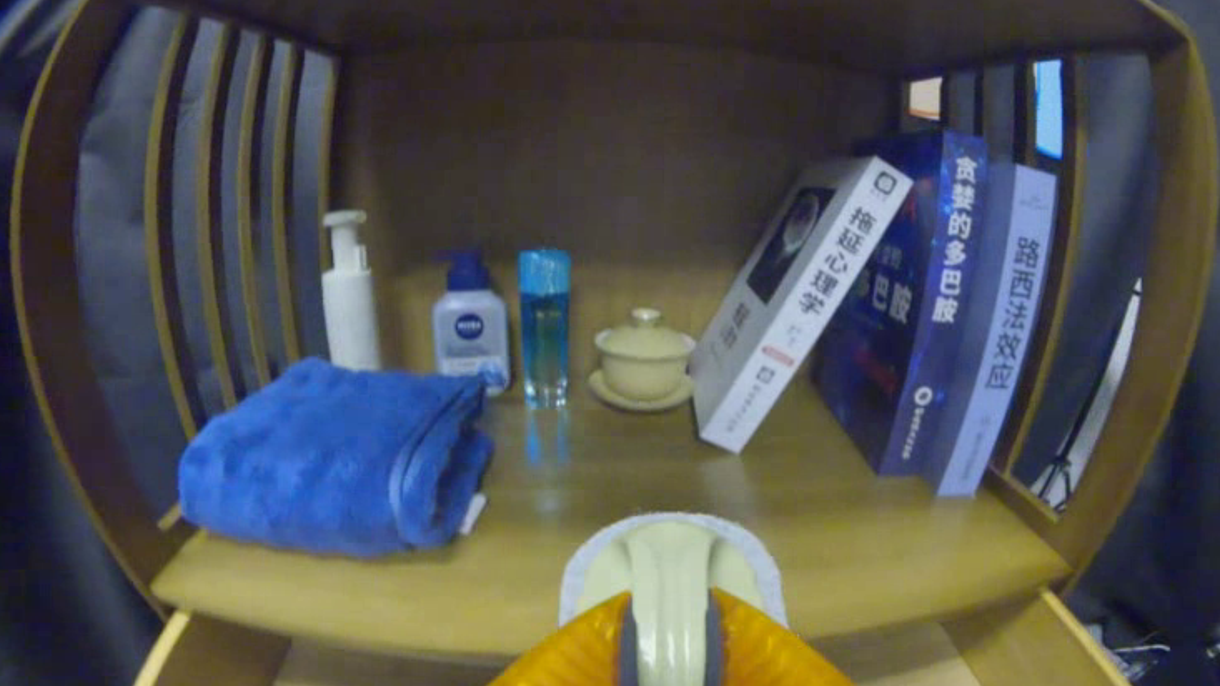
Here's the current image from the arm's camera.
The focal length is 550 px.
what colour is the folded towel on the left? The folded towel is blue.
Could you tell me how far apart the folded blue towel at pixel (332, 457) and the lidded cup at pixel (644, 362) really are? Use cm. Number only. 24
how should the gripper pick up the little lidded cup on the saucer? Grip it gently and keep it level so the loose lid doesn't slide off.
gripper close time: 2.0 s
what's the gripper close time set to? The gripper close time is 2.0 s.
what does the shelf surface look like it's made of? wood or wood veneer
